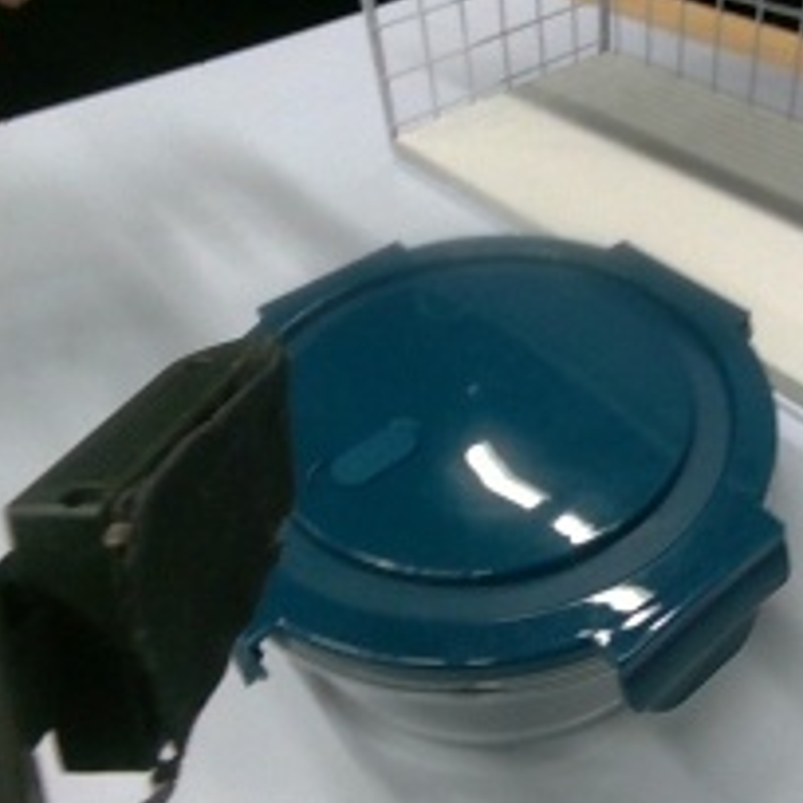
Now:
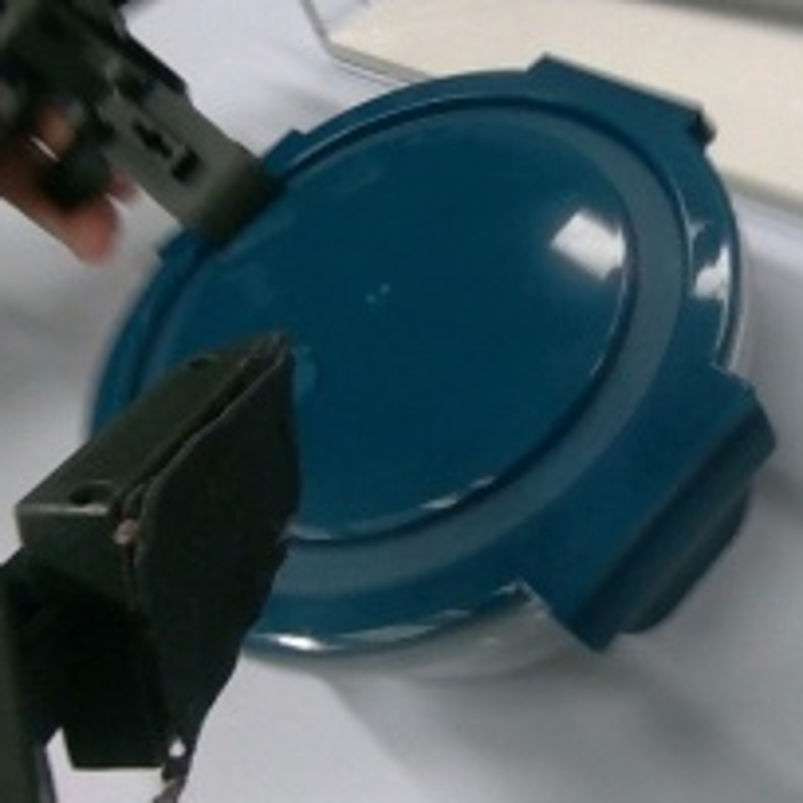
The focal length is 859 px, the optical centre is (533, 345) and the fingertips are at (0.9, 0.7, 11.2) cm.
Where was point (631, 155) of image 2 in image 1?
[692, 335]
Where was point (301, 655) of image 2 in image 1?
[349, 660]
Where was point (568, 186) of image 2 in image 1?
[640, 346]
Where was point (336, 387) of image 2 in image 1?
[429, 454]
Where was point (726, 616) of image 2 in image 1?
[704, 729]
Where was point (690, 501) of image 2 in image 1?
[726, 603]
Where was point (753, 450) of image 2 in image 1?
[773, 576]
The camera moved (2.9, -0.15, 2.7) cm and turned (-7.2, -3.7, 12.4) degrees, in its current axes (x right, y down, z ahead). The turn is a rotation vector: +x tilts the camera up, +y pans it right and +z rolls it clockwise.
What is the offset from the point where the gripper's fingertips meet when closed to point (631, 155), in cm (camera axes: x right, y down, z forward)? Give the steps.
In image 1: (692, 335)
Lens distortion: small
Corrected for the turn = (692, 335) rotated by (7.2, 3.7, -12.4) degrees = (734, 185)
Shift in x = 734 − 631 = 103 px
Pixels from centre = 734 − 533 = 201 px
Depth = (focal length × move right − pixels from centre × move ahead) ÷ shift = (859 × 2.9 − 201 × 2.7) ÷ 103 = (2491.1 − 542.7) ÷ 103 = 1948.4 ÷ 103 = 18.9 cm
Right of the camera = (x − centre x) × depth ÷ focal length = (631 − 533) × 18.9 ÷ 859 = 2.2 cm
Down from the camera = (y − centre y) × depth ÷ focal length = (155 − 345) × 18.9 ÷ 859 = -4.2 cm
Offset = (right, down, depth) − fingertips = (2.2, -4.2, 18.9) − (0.9, 0.7, 11.2) = (1.3, -4.9, 7.7) cm
Is that point where the fingertips would close? no
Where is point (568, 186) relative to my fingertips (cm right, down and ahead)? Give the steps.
In image 1: (640, 346)
Lens distortion: small
Corrected for the turn = (640, 346) rotated by (7.2, 3.7, -12.4) degrees = (684, 208)
Shift in x = 684 − 568 = 116 px
Pixels from centre = 684 − 533 = 151 px
Depth = (focal length × move right − pixels from centre × move ahead) ÷ shift = (859 × 2.9 − 151 × 2.7) ÷ 116 = (2491.1 − 407.7) ÷ 116 = 2083.4 ÷ 116 = 18.0 cm
Right of the camera = (x − centre x) × depth ÷ focal length = (568 − 533) × 18.0 ÷ 859 = 0.7 cm
Down from the camera = (y − centre y) × depth ÷ focal length = (186 − 345) × 18.0 ÷ 859 = -3.3 cm
Offset = (right, down, depth) − fingertips = (0.7, -3.3, 18.0) − (0.9, 0.7, 11.2) = (-0.2, -4.0, 6.8) cm
Is that point where the fingertips would close? no
